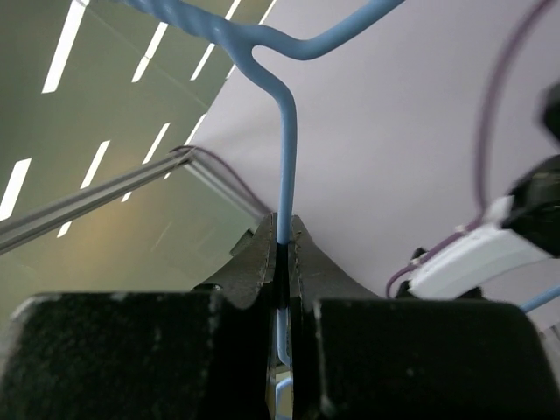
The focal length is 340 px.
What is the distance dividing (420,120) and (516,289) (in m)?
0.42

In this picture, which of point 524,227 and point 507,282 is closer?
point 524,227

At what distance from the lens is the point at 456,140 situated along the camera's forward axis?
67.0 cm

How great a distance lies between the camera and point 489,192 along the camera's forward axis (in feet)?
2.27

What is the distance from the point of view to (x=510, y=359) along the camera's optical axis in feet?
0.12

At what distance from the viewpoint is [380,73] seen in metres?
0.66

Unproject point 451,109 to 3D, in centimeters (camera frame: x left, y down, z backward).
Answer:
(-32.4, -20.4, -65.3)

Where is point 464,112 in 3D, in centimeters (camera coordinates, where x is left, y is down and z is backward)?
(-34.6, -19.7, -65.0)

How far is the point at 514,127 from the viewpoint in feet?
2.09

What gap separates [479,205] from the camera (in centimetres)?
71.0

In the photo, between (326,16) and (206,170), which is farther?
(206,170)

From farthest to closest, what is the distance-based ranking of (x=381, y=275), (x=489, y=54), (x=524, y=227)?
(x=381, y=275), (x=489, y=54), (x=524, y=227)

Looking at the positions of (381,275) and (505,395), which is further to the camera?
(381,275)

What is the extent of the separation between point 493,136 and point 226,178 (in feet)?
2.12

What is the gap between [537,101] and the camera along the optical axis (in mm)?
616

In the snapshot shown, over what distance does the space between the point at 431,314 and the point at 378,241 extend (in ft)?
2.63

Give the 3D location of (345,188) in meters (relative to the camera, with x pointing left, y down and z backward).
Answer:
(-0.139, -0.061, -0.777)

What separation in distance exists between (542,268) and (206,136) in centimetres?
83.9

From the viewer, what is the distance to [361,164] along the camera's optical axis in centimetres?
74.3

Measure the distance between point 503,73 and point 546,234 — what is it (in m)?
0.44

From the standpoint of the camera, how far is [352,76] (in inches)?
26.66

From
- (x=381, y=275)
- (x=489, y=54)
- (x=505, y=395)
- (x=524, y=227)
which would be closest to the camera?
(x=505, y=395)

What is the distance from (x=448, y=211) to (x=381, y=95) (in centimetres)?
28.3
